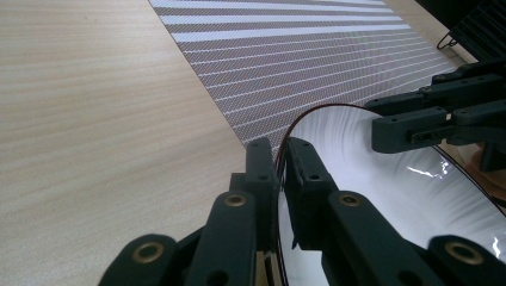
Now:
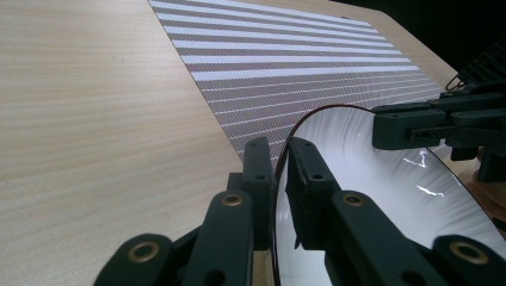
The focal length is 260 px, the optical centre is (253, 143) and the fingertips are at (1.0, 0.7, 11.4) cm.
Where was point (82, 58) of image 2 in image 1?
[51, 19]
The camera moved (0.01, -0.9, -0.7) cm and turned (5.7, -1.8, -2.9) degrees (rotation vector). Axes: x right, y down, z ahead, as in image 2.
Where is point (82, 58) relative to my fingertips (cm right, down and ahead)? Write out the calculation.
Match in image 1: (51, 19)
Lens distortion: small, but the point shifts too little to triangulate reliably
Depth ~ 18.7 cm
Right of the camera = (x - centre x) * depth / focal length = (82 - 253) * 18.7 / 260 = -12.3 cm
Down from the camera = (y - centre y) * depth / focal length = (58 - 143) * 18.7 / 260 = -6.1 cm
From the fingertips = (right, down, depth) - fingertips = (-12.3, -6.1, 18.7) - (1.0, 0.7, 11.4) = (-13.3, -6.8, 7.3) cm
Between the fingers? no
